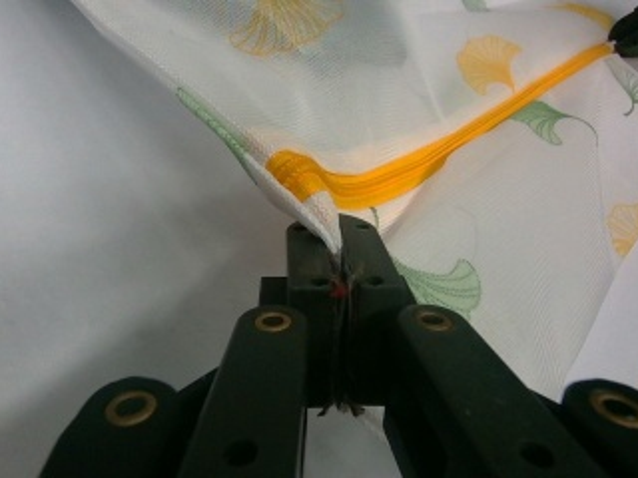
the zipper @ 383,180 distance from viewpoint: 186mm
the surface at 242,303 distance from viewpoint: 132mm
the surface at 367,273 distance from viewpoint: 87mm
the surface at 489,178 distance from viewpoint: 222mm
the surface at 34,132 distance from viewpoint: 130mm
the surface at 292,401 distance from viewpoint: 55mm
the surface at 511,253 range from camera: 201mm
